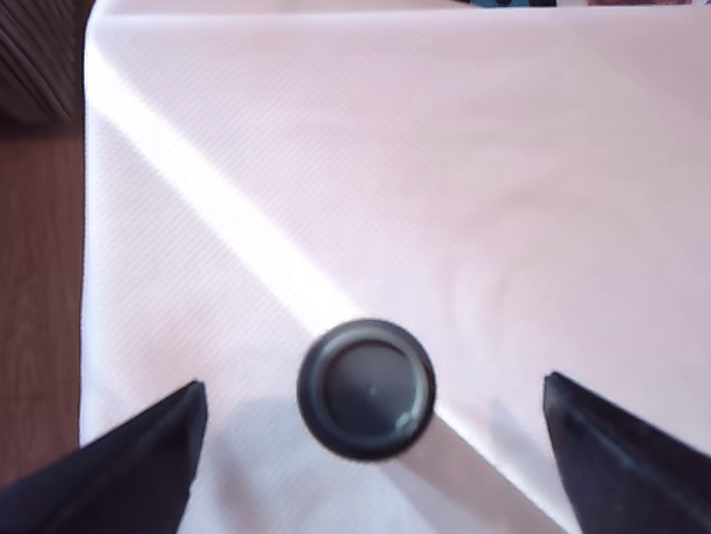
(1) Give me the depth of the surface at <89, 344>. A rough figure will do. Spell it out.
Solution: nine inches
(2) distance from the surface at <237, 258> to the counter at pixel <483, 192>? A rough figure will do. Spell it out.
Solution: four inches
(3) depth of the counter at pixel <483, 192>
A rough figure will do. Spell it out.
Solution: ten inches
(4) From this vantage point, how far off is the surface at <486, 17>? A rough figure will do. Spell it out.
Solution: ten inches
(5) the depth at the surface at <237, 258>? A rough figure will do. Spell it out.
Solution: nine inches
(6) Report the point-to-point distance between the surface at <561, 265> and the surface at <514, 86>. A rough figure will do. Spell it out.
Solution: three inches
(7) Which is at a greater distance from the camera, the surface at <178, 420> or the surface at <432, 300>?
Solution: the surface at <432, 300>
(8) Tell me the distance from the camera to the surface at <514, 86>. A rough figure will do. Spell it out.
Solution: ten inches
